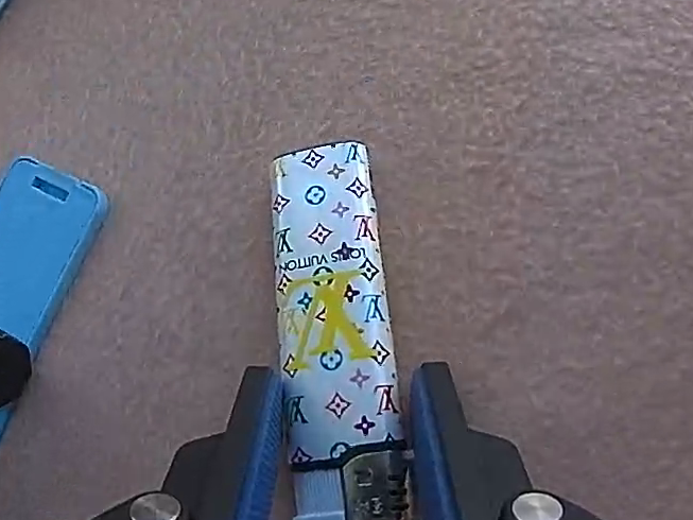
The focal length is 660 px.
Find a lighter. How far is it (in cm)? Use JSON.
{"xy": [349, 465], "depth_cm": 11.5}
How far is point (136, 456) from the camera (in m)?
0.135
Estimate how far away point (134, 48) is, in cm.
18.7
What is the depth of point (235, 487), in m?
0.083
